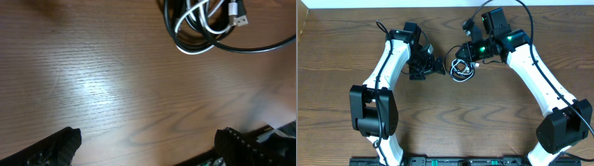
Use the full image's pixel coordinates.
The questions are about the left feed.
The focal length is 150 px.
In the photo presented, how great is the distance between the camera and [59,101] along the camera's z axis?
0.169m

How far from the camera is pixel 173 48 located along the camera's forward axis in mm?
197

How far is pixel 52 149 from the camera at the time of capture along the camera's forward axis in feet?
0.242

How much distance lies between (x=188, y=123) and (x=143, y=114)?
0.400 ft

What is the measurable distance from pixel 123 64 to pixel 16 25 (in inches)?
3.92

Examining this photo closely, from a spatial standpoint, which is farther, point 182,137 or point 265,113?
point 265,113

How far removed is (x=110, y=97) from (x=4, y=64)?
0.348 feet

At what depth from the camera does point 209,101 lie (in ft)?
0.986

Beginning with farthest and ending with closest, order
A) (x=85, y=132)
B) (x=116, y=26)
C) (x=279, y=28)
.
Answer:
1. (x=279, y=28)
2. (x=85, y=132)
3. (x=116, y=26)

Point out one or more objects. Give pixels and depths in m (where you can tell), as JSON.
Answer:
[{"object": "silvery plug", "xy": [232, 10], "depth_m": 0.178}, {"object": "white cable", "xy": [191, 53]}, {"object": "wooden bench", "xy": [115, 83], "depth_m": 0.188}]

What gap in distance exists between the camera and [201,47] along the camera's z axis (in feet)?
0.672

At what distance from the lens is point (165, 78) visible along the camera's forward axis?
21.8 centimetres

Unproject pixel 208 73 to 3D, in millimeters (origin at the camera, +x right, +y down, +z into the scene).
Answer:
(100, -17, 253)

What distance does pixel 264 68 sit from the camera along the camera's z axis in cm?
32.6

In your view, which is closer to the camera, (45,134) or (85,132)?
(45,134)

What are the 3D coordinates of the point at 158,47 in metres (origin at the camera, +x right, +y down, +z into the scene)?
(0.012, -0.044, 0.187)

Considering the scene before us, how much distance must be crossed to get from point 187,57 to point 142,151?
20.0 cm

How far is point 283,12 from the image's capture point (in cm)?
25.5
